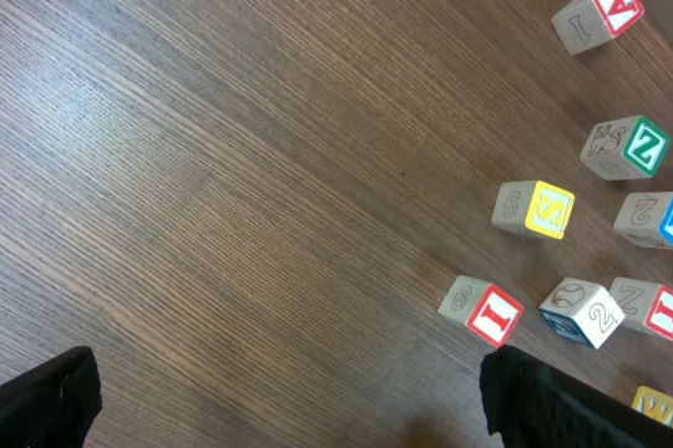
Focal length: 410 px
the pale cube at pixel 580,310 left/right from fingers = Right by 0.178 meters
the yellow-faced cube at pixel 534,209 left/right from fingers = Right by 0.141 meters
the yellow-faced cube at pixel 534,209 approach-axis distance ahead of gripper = 0.149 meters
